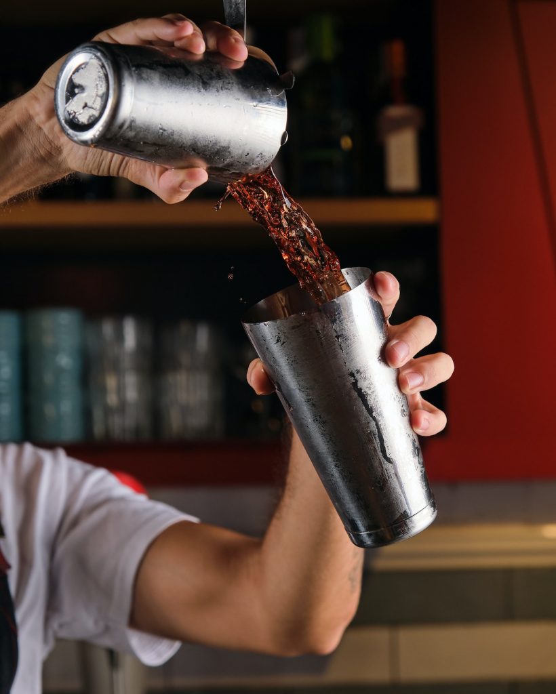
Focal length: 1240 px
| bigger object the liquor bottle at (321, 117) | the bottle with white label at (399, 127) | the liquor bottle |
| the bottle with white label at (399, 127) width (real) | 0.07 meters |
| range the liquor bottle at (321, 117) to the bottle with white label at (399, 127) | 0.14 meters |
| the liquor bottle at (321, 117) depth (from camera) | 2.07 meters |
| the bottle with white label at (399, 127) observed depth | 2.02 meters |
